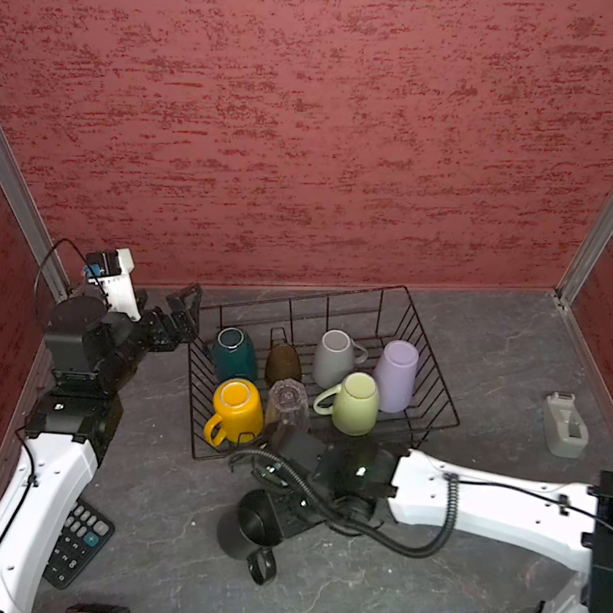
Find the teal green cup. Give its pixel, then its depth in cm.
(233, 353), 95.1 cm
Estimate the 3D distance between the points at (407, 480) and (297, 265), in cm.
76.4
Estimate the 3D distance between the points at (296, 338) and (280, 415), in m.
0.252
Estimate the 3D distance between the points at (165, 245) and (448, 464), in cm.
84.7
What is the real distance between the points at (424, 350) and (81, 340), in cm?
65.6
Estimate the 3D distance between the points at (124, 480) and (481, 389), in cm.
70.6
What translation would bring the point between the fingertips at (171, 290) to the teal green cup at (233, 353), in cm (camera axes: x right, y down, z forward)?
6.8, 9.5, 19.2
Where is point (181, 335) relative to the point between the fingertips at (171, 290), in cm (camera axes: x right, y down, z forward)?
2.8, 6.6, -6.5
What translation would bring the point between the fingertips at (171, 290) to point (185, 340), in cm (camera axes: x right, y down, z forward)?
3.3, 7.1, -6.2
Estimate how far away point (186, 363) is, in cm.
96.1
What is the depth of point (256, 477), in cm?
60.6
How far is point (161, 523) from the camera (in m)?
0.890
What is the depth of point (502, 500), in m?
0.486
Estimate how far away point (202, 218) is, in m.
1.118
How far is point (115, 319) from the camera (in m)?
0.566
